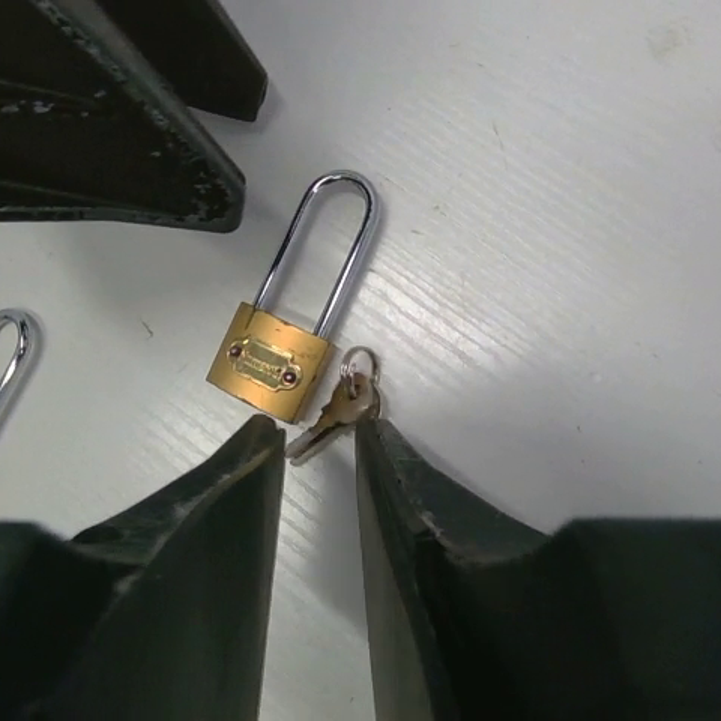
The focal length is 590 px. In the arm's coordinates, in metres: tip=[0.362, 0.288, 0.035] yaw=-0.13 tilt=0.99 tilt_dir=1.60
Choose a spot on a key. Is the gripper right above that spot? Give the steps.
Key: at (343, 412)
Spot straight below the gripper: (336, 428)
Offset right in the picture ~ 0.001 m
Offset up in the picture ~ 0.004 m
Picture right, in the arm's axes = (cos(yaw), sin(yaw)) = (cos(-0.13), sin(-0.13)) = (0.992, -0.130)
Picture up, in the arm's axes = (-sin(yaw), cos(yaw)) = (0.130, 0.992)
Move = offset right * picture right + offset up * picture up = 0.001 * (0.992, -0.130) + 0.004 * (0.130, 0.992) = (0.002, 0.004) m
New position = tip + move = (0.362, 0.288) + (0.002, 0.004) = (0.364, 0.292) m
Distance to move = sqrt(0.002**2 + 0.004**2) = 0.004 m
Lined up (within 0.02 m)? 0.004 < 0.02, so yes
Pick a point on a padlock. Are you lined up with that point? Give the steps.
Padlock: at (269, 361)
Spot straight below the gripper: (336, 428)
Offset right in the picture ~ -0.017 m
Offset up in the picture ~ 0.018 m
Picture right, in the arm's axes = (cos(yaw), sin(yaw)) = (cos(-0.13), sin(-0.13)) = (0.992, -0.130)
Picture up, in the arm's axes = (-sin(yaw), cos(yaw)) = (0.130, 0.992)
Move = offset right * picture right + offset up * picture up = -0.017 * (0.992, -0.130) + 0.018 * (0.130, 0.992) = (-0.015, 0.020) m
New position = tip + move = (0.362, 0.288) + (-0.015, 0.020) = (0.347, 0.308) m
Distance to move = sqrt((-0.015)**2 + 0.020**2) = 0.025 m
Lined up (within 0.02 m)? 0.025 >= 0.02, so no
